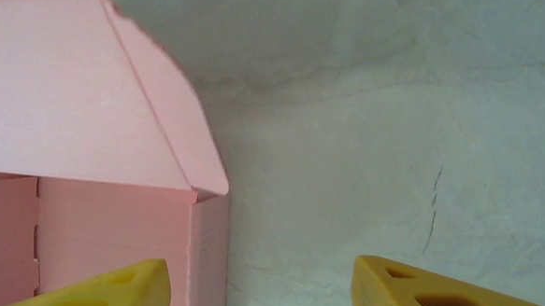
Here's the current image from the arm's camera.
Query: I want to know the distance between the gripper fingertips and the paper box at 82,119. (Unit: centimetres)
Result: 11.6
